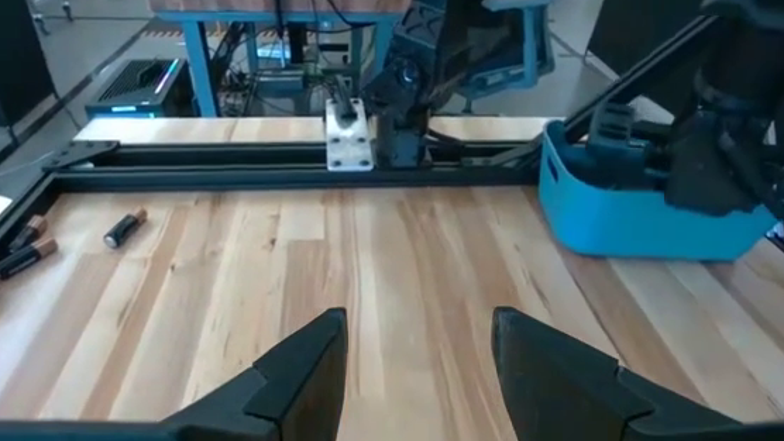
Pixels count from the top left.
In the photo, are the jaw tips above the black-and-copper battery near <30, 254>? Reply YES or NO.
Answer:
NO
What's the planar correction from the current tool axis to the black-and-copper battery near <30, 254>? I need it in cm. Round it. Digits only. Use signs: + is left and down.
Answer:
(31, 8)
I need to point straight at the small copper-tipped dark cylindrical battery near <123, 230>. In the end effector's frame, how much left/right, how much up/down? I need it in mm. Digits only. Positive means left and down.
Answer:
(253, 70)
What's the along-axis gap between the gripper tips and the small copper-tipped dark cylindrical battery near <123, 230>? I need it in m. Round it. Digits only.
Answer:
0.30
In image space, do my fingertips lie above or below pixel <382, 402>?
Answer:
above
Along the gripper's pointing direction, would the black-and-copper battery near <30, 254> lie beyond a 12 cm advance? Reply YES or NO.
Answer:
YES
